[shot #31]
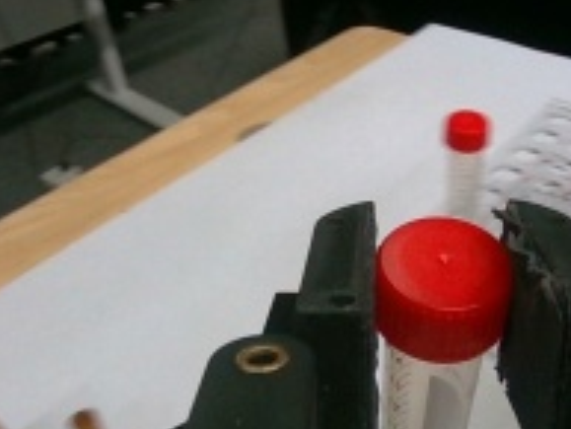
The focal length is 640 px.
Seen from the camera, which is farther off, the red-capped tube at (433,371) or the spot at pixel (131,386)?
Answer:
The spot at pixel (131,386)
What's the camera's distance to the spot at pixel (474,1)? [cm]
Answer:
Approx. 122.9 centimeters
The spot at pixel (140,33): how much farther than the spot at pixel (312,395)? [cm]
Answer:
Approx. 234.0 centimeters
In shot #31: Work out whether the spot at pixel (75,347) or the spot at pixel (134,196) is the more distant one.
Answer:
The spot at pixel (134,196)
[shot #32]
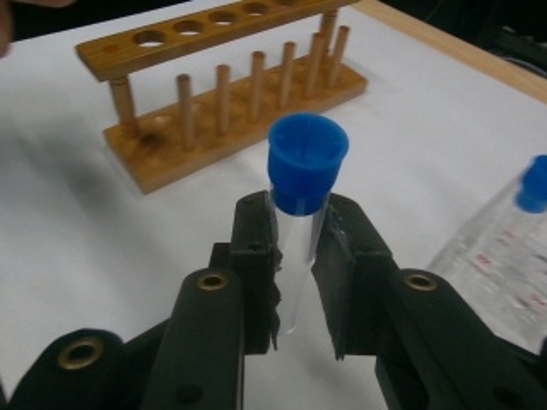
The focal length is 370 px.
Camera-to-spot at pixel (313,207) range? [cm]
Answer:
Approx. 7.4 centimeters
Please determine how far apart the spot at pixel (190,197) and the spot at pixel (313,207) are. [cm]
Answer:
Approx. 20.7 centimeters
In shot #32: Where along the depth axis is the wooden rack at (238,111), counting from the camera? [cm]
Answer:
Approx. 31.3 centimeters
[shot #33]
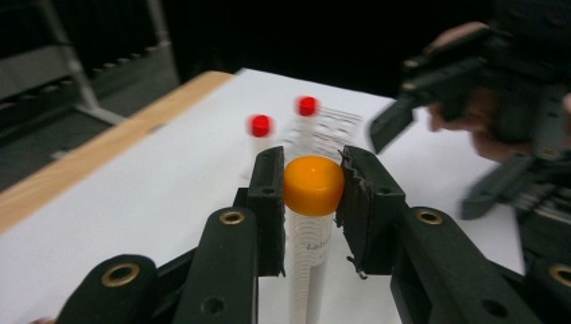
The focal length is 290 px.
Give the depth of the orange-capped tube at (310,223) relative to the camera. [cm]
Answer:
Approx. 9.4 centimeters
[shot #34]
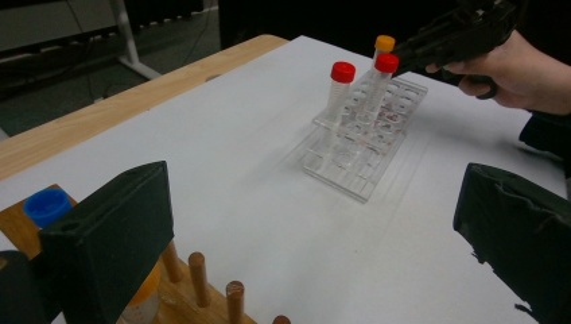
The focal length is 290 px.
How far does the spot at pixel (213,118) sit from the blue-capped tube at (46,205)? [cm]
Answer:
Approx. 27.7 centimeters
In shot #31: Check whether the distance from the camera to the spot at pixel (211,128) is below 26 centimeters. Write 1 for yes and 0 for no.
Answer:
0
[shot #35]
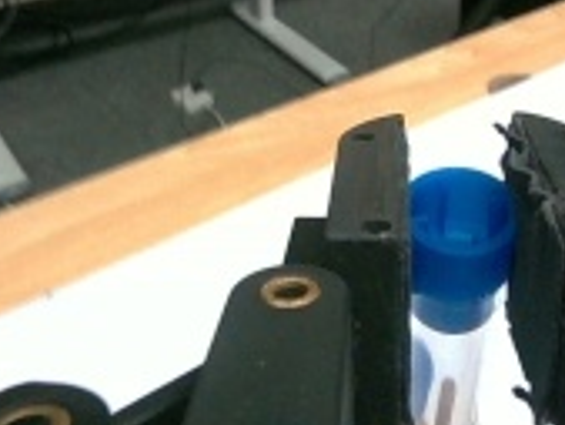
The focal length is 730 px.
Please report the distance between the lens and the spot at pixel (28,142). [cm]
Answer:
Approx. 158.3 centimeters
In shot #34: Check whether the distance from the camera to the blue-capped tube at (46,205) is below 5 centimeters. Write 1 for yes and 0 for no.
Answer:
0
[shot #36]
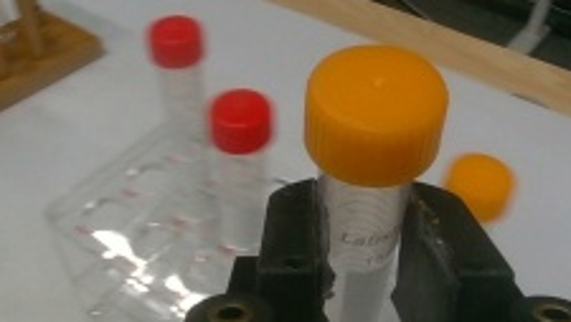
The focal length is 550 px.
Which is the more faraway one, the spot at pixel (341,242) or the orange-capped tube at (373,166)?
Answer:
The spot at pixel (341,242)
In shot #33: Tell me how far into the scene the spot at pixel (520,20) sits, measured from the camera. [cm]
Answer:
Approx. 17.3 centimeters
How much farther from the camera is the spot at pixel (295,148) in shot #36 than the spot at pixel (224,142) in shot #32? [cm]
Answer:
6.4 centimeters
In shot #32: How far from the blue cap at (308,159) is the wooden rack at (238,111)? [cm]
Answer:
Approx. 26.2 centimeters
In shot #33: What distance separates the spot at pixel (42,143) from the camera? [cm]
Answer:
Approx. 146.8 centimeters
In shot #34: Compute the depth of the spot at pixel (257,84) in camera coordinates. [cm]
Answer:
Approx. 47.6 centimeters
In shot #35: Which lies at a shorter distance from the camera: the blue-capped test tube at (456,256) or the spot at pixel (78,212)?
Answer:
The blue-capped test tube at (456,256)
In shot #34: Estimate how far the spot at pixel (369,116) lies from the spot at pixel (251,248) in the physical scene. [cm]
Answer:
Approx. 17.9 centimeters
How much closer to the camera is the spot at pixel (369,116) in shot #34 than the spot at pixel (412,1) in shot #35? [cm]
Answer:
178.8 centimeters
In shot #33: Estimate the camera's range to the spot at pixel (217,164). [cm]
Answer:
Approx. 40.3 centimeters
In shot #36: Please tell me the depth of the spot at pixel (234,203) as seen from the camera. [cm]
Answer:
Approx. 19.4 centimeters
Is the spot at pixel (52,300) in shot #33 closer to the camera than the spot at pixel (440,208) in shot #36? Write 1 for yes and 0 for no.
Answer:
0
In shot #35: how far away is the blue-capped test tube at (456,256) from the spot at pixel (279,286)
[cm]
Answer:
Approx. 2.5 centimeters
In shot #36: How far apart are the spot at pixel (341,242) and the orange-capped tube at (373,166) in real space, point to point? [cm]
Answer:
Approx. 2.5 centimeters
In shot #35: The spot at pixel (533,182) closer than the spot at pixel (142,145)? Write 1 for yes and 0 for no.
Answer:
1
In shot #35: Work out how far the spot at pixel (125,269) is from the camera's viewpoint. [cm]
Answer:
Approx. 36.4 centimeters
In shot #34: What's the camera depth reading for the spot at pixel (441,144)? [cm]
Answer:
Approx. 40.0 centimeters
